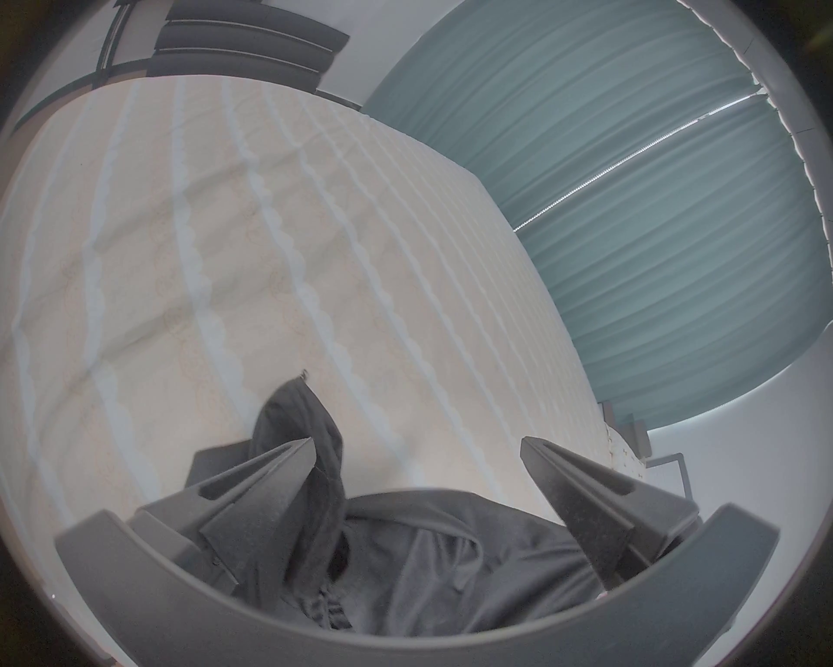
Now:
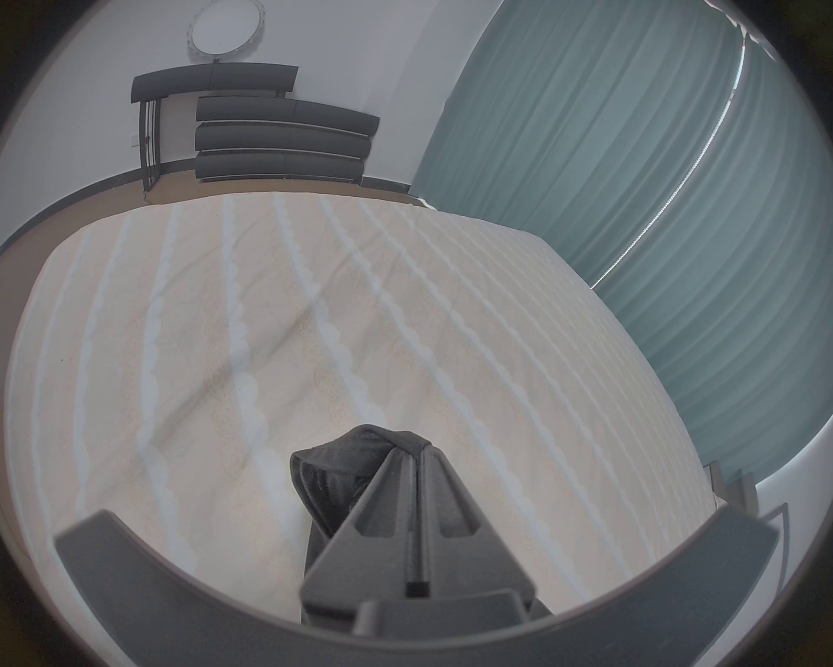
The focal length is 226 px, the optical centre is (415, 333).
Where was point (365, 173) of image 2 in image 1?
[319, 87]
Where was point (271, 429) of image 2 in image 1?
[274, 202]
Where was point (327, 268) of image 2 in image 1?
[306, 137]
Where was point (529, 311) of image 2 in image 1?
[449, 209]
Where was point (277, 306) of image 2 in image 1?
[274, 147]
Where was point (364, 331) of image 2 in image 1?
[332, 174]
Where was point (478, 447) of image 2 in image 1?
[403, 253]
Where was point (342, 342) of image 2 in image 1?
[319, 175]
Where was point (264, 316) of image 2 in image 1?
[266, 150]
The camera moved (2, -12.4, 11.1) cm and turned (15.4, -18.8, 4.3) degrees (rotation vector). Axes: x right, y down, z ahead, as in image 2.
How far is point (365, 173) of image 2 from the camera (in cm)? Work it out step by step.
In image 1: (319, 87)
Lens distortion: too large to triangulate
Estimated depth ≈ 154.8 cm
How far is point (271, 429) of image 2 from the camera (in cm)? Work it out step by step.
In image 1: (274, 202)
Lens distortion: too large to triangulate
Estimated depth ≈ 12.5 cm
